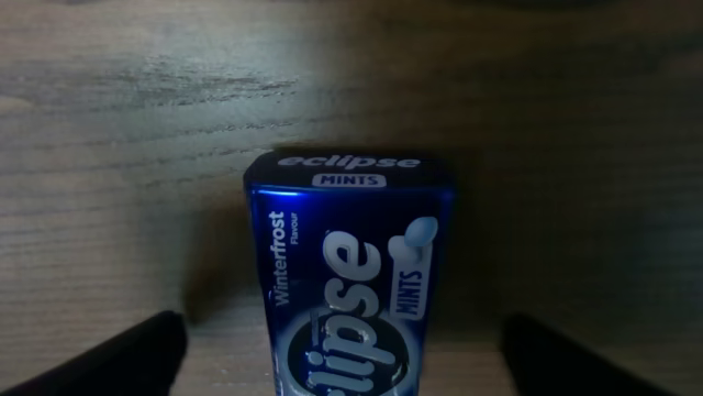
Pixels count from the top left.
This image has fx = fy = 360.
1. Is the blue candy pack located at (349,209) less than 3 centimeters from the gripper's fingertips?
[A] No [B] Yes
A
